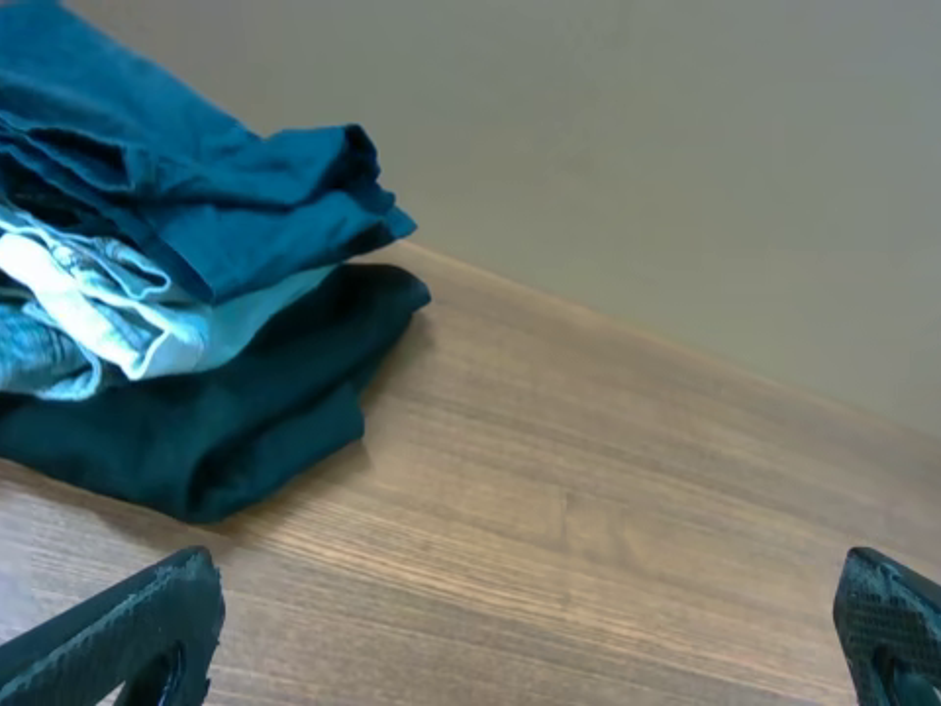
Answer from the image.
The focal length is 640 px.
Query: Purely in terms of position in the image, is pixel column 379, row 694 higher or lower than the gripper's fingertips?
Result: lower
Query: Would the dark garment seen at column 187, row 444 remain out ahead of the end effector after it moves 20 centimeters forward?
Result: no
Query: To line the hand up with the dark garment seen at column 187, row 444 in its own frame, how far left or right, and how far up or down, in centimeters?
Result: left by 13.9 centimeters / down by 7.2 centimeters
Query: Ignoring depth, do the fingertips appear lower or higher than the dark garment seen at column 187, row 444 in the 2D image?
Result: lower
